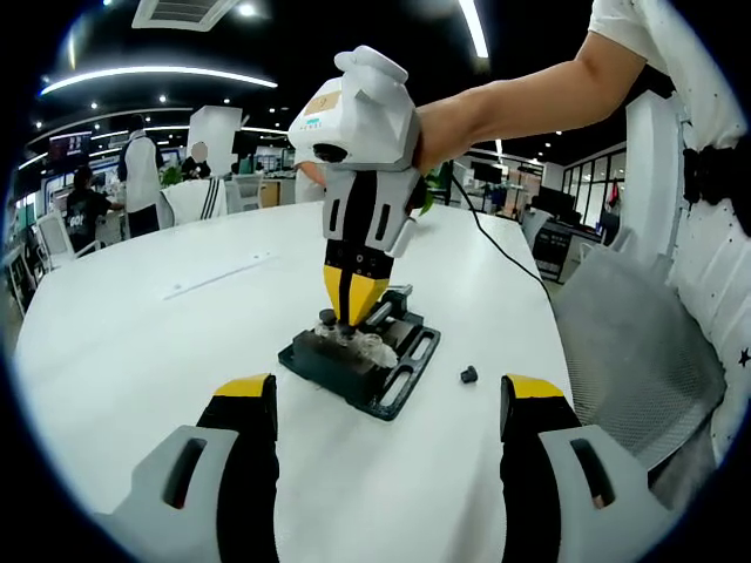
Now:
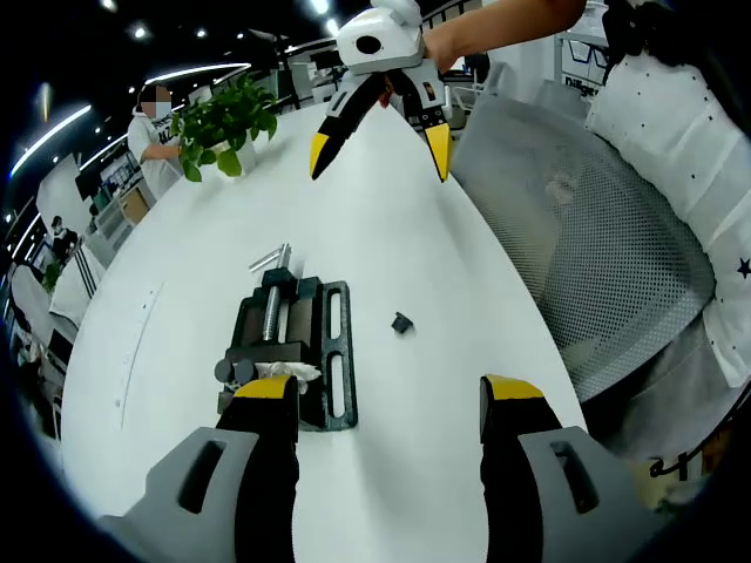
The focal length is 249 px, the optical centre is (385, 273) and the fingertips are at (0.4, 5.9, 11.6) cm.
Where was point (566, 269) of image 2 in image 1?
[614, 401]
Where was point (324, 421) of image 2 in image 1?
[369, 401]
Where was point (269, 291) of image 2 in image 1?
[385, 303]
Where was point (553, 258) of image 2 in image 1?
[608, 395]
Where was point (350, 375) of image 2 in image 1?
[410, 385]
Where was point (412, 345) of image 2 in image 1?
[470, 394]
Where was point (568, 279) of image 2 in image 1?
[612, 409]
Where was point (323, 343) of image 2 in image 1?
[404, 356]
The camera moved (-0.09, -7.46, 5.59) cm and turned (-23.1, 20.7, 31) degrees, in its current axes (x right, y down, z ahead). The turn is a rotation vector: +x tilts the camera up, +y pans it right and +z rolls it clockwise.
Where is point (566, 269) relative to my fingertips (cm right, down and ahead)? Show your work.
Same point in image 1: (614, 401)
Lens distortion: too large to triangulate
Depth: about 21.1 cm
Right of the camera: about 19.0 cm
Down from the camera: about -0.5 cm
Offset = (right, down, depth) - fingertips = (19.0, -0.5, 21.1) - (0.4, 5.9, 11.6) = (18.6, -6.4, 9.5) cm
Between the fingers? no
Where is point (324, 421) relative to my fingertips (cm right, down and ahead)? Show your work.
Same point in image 1: (369, 401)
Lens distortion: too large to triangulate
Depth: about 16.9 cm
Right of the camera: about -4.9 cm
Down from the camera: about 11.9 cm
Offset = (right, down, depth) - fingertips = (-4.9, 11.9, 16.9) - (0.4, 5.9, 11.6) = (-5.3, 6.0, 5.3) cm
Between the fingers? no
